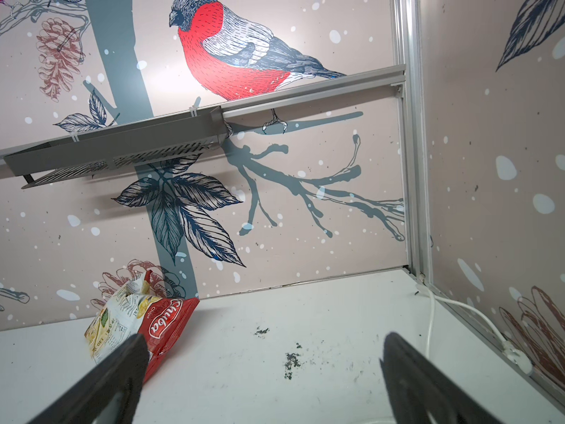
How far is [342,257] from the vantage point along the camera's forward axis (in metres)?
0.63

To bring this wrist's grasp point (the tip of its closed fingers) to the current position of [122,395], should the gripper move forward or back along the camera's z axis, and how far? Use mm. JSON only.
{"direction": "back", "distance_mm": 18}

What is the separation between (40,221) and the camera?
58.4 cm

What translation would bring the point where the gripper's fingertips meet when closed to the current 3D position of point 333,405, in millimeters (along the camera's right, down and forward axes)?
(71, 181, 217)

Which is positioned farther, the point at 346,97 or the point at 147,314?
the point at 346,97

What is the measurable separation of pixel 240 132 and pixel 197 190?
174 millimetres

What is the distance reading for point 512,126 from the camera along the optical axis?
0.32 m

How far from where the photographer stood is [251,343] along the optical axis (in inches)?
16.97

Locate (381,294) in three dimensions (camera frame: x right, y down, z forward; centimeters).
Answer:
(20.2, 15.9, 50.9)

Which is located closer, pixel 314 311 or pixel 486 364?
pixel 486 364

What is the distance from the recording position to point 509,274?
37.9cm

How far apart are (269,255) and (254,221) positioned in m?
0.09

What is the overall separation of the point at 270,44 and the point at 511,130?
45.5 centimetres

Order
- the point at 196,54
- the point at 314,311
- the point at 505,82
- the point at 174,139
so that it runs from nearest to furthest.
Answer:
the point at 505,82
the point at 174,139
the point at 314,311
the point at 196,54

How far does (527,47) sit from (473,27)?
95mm

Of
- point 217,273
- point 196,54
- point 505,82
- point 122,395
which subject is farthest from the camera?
point 217,273

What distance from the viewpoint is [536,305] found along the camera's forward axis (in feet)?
1.14

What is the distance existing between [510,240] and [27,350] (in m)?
0.94

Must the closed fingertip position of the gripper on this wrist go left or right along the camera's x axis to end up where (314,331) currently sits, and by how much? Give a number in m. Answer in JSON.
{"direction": "right", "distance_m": 0.064}

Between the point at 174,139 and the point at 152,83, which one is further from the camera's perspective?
the point at 152,83

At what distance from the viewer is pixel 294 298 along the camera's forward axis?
0.54 m

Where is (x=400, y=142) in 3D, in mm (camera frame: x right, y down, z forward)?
(270, -152, 572)

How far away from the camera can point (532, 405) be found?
28.7 cm

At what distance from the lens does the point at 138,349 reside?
85 mm

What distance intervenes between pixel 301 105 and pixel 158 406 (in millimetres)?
586

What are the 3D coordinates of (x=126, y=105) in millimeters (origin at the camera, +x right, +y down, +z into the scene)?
(-378, -242, 543)

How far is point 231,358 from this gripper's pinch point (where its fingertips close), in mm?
367
